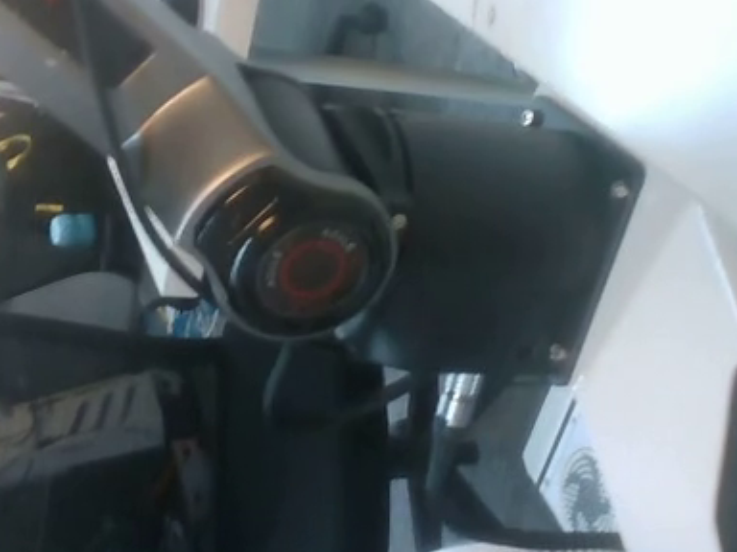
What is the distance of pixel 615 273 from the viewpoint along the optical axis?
1.432 feet

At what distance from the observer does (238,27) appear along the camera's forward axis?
0.848 m

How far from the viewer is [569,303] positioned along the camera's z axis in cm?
45.0

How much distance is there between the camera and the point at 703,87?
14.55 inches

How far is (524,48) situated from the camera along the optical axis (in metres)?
0.462

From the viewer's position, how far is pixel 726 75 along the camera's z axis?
36.0cm

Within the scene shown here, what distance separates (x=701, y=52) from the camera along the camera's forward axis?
1.215 ft

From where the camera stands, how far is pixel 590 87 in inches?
16.65

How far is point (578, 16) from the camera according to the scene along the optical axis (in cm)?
43.0
